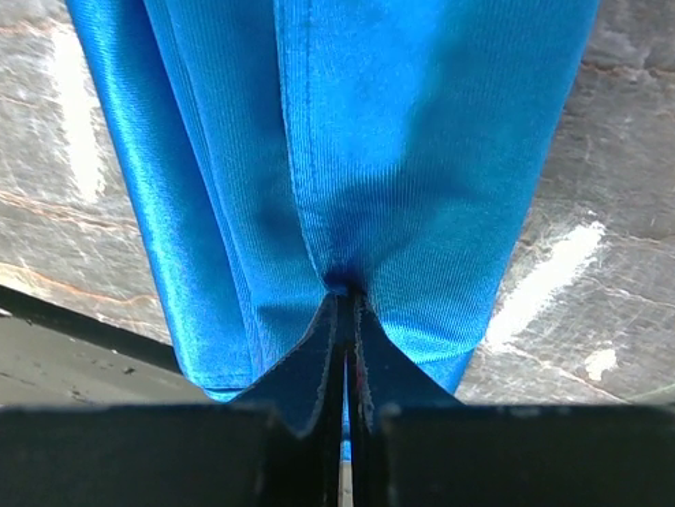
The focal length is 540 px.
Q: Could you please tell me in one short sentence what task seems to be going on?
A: The gripper seems to be handling or folding a piece of blue fabric.
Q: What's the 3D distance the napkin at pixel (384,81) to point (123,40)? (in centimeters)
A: 5.2
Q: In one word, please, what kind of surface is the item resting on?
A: Table
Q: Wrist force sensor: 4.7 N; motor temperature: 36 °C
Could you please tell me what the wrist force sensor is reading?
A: The wrist force sensor reads 4.7 N.
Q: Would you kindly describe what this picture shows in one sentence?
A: A dark gripper is pinching a folded piece of shiny blue cloth that lies on a grey, marble-patterned surface with bright reflections.
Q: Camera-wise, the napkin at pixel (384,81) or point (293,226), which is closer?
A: napkin at pixel (384,81)
